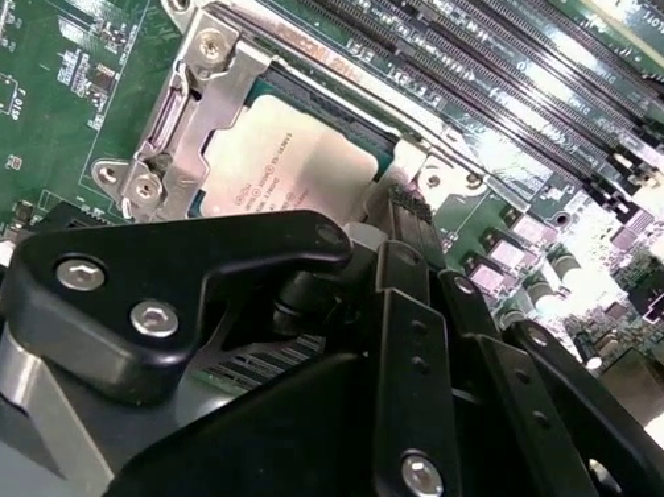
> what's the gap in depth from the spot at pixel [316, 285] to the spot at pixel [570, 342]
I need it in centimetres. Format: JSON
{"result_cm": 8}
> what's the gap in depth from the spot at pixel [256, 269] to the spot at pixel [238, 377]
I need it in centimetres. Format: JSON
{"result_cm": 10}
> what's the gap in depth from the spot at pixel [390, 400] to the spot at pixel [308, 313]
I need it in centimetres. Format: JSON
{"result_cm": 4}
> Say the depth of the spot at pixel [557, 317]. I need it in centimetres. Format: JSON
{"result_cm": 18}
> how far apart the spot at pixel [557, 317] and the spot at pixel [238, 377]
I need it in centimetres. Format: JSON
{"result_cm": 12}
